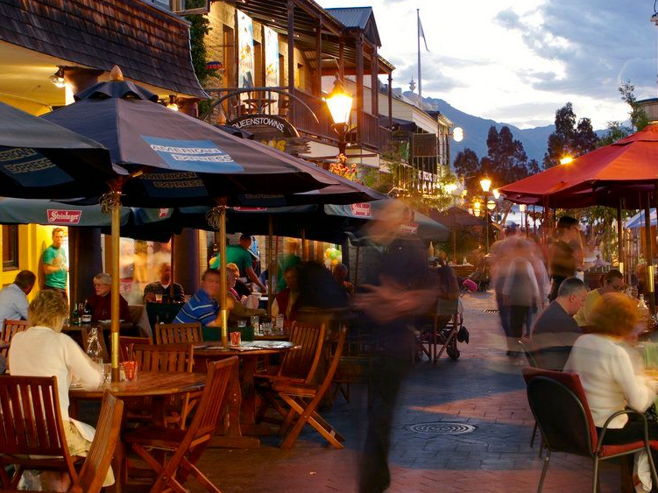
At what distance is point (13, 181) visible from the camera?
769cm

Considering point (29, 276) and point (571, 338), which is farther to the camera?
point (29, 276)

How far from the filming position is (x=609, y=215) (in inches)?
1472

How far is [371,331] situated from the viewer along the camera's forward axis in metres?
7.13

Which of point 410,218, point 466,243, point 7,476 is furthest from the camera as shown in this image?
point 466,243

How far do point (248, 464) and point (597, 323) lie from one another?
11.1ft

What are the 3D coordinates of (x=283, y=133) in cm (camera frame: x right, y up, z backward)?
(-81, 201, -2024)

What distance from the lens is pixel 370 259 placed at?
7.73 meters

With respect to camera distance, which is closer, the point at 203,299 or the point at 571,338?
the point at 571,338

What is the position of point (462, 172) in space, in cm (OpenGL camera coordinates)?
(887, 491, -7591)

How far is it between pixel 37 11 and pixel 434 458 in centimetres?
805

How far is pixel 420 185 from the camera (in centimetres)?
4619

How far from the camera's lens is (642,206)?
15967 millimetres

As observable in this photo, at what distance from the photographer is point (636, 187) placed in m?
13.5

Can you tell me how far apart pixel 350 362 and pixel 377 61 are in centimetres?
2323

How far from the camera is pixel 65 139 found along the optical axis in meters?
6.08

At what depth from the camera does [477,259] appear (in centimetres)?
3672

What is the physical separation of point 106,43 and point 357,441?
27.2 ft

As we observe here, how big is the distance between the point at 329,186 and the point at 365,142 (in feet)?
70.4

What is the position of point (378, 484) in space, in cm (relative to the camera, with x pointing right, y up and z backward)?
(30, -142, -690)

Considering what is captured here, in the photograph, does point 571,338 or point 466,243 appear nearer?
point 571,338

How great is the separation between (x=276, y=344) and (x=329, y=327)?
0.96 meters

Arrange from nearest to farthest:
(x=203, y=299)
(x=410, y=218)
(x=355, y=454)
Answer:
(x=410, y=218) < (x=355, y=454) < (x=203, y=299)
